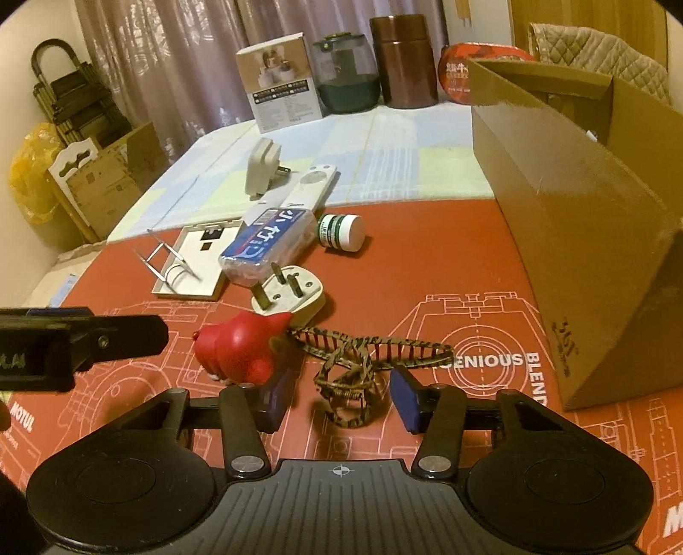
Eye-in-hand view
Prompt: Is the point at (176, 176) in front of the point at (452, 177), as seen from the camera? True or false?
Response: false

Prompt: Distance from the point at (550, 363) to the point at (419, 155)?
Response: About 312 millimeters.

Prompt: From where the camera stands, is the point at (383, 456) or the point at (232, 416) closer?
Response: The point at (232, 416) is closer to the camera.

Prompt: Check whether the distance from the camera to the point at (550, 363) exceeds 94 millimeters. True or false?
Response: true

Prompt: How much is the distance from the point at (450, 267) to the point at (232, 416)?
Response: Around 206 millimeters, point to point.

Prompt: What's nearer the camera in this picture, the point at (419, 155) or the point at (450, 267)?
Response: The point at (450, 267), by the look of it.

